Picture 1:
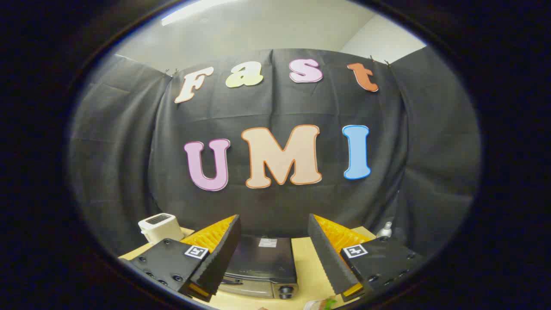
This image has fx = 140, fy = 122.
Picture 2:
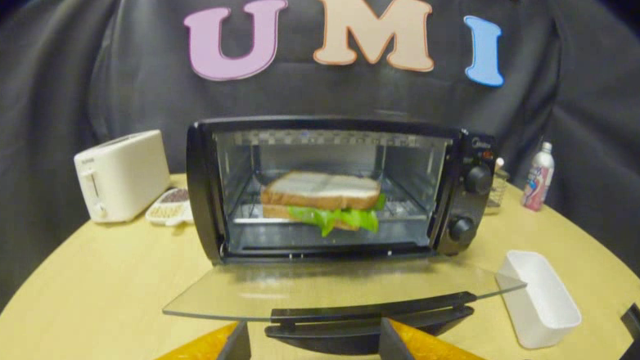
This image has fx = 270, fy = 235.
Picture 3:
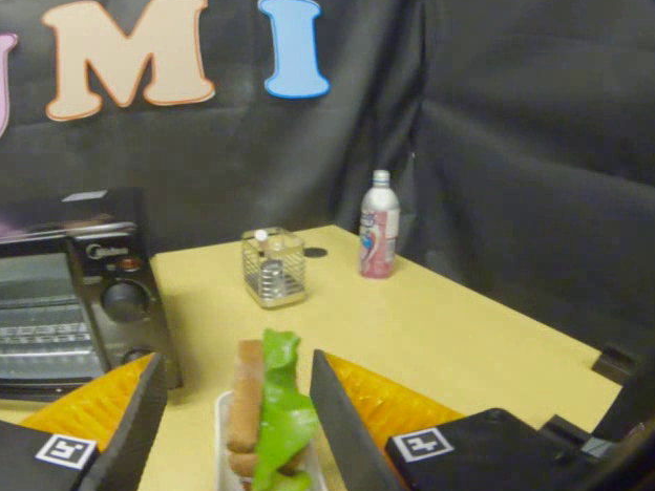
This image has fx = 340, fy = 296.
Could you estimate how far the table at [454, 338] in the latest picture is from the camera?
15.9 in
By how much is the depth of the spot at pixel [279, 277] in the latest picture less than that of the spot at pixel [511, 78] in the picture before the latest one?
7.7 in
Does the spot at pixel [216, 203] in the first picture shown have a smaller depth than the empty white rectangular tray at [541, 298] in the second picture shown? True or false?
false
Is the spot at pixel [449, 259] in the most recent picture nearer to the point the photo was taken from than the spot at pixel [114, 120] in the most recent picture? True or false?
false
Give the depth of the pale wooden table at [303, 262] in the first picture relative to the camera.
16.4 in
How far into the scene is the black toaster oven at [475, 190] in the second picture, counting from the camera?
10.7 in
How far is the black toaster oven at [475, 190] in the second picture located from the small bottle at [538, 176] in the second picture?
16.4 in
